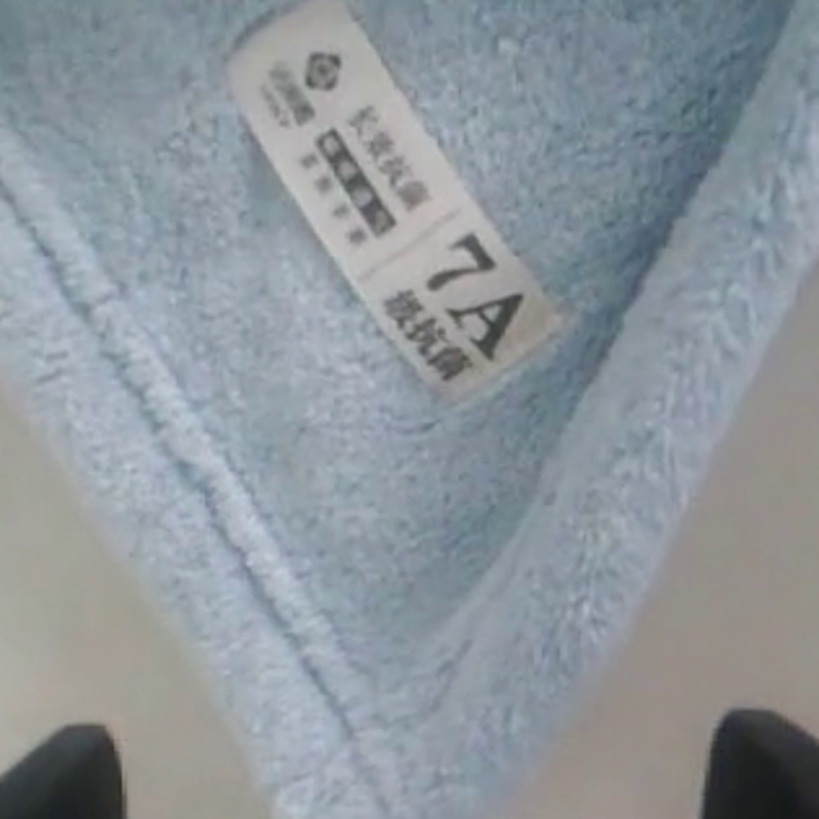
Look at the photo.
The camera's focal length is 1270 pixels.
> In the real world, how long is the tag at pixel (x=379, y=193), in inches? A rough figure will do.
2 inches.
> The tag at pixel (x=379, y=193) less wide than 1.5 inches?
Yes.
